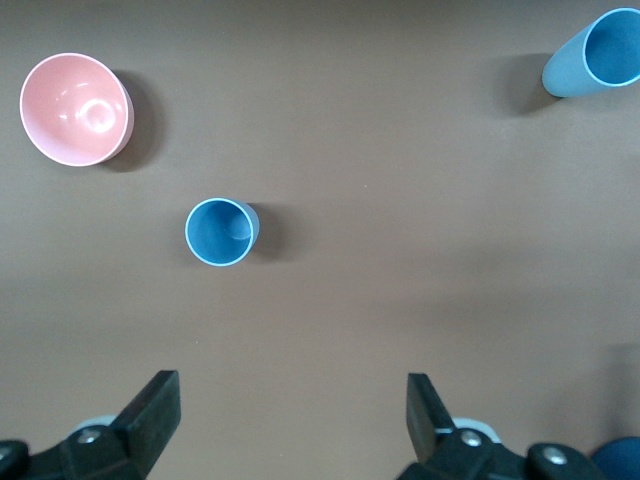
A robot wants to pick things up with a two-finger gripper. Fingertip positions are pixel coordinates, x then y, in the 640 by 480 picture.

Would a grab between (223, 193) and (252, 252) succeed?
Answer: Yes

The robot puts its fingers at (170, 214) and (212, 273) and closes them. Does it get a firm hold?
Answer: No

